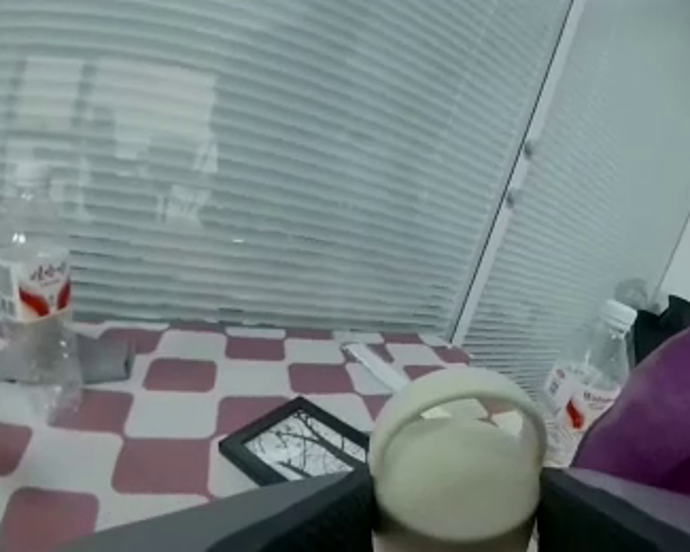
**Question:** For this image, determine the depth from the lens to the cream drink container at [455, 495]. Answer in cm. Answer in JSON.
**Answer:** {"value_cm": 7.2}

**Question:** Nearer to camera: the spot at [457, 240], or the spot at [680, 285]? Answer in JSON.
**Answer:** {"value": "spot at [457, 240]"}

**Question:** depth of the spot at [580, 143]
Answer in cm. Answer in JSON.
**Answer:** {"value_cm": 59.7}

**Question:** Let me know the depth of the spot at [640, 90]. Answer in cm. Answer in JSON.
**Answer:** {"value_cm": 58.3}

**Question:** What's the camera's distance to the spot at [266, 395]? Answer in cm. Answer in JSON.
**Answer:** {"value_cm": 38.5}

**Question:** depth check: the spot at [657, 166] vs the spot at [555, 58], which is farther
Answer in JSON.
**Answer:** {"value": "spot at [657, 166]"}

